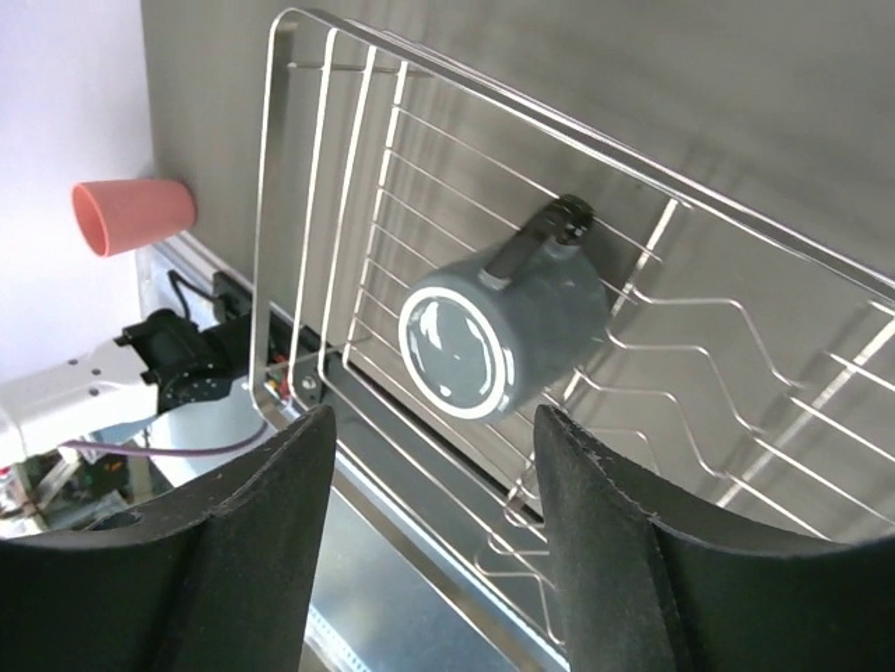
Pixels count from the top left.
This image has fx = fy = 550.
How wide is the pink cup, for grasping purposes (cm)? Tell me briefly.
The pink cup is approximately 7.0 cm in width.
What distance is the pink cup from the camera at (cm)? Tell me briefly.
The pink cup sits 56.4 cm from the camera.
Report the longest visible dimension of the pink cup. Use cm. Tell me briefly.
The estimate for the length of the pink cup is 12.0 cm.
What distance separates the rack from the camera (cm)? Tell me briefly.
The rack appears at a camera distance of 30.5 cm.
